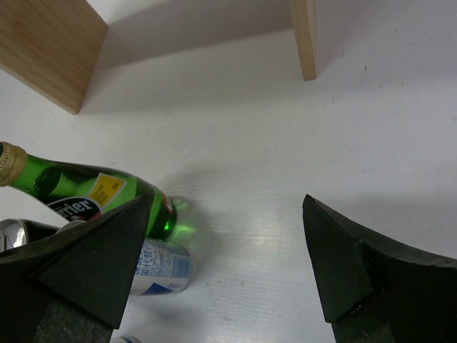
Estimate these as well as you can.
In order to align with the can @ (18, 232), should the arm translate left or right?
Answer: left
To center the gripper on the bottle @ (80, 192), go left or right?
Answer: left
Determine the axial distance between the fingertips and the can @ (18, 232). Give it in metres. Leave out the unit.
Answer: 0.010
